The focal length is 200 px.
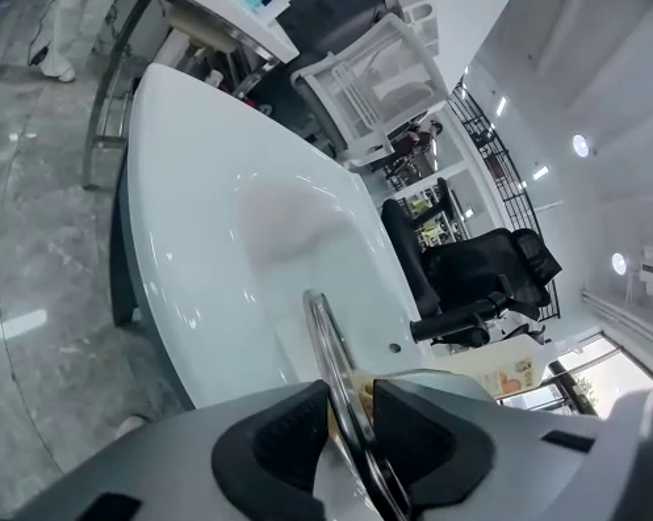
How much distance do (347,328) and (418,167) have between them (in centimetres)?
550.7

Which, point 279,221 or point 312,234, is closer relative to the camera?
point 279,221

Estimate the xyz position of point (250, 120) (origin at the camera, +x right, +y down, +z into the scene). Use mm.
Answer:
(-78, -140, 175)

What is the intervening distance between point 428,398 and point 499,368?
1.079 feet

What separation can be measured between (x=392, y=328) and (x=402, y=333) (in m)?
0.022

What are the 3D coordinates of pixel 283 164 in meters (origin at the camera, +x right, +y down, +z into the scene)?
(-0.046, -0.101, 0.200)

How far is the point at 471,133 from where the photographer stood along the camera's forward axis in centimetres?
402.8

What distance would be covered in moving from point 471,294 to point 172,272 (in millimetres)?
1073

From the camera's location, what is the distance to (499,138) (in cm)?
370.5

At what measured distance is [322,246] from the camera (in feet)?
1.067

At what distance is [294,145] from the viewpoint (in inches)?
9.27

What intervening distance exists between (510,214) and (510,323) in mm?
3047

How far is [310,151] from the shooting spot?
269 millimetres

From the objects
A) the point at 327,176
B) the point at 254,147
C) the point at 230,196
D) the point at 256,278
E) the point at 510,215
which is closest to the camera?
the point at 230,196

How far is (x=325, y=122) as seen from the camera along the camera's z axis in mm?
779

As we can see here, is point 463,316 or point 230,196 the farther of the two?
point 463,316

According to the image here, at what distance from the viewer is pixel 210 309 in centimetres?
9.0

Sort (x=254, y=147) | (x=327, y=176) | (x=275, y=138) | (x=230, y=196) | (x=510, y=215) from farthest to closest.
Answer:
(x=510, y=215), (x=327, y=176), (x=275, y=138), (x=254, y=147), (x=230, y=196)

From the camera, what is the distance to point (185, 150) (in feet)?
0.353

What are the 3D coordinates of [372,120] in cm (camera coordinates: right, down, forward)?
(18.6, -62.4, 77.3)

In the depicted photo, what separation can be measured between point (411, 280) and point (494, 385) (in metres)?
0.387

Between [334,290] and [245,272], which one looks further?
[334,290]

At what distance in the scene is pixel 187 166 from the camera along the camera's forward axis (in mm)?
106
